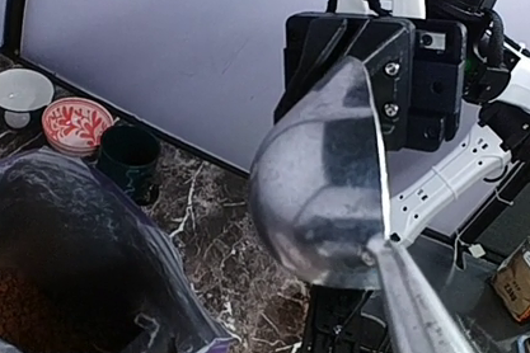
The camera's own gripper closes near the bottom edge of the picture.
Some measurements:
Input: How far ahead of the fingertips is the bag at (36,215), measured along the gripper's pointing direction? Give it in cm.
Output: 14.8 centimetres
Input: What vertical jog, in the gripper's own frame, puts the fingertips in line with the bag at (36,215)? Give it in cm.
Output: down: 8.4 centimetres
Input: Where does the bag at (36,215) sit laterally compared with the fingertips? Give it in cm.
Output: left: 18.9 centimetres
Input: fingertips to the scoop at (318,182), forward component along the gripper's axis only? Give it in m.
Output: 0.029 metres
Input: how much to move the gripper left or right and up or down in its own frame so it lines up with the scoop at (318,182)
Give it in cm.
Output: right: 0.2 centimetres, up: 2.8 centimetres
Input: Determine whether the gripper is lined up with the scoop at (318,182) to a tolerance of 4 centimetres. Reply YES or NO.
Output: YES
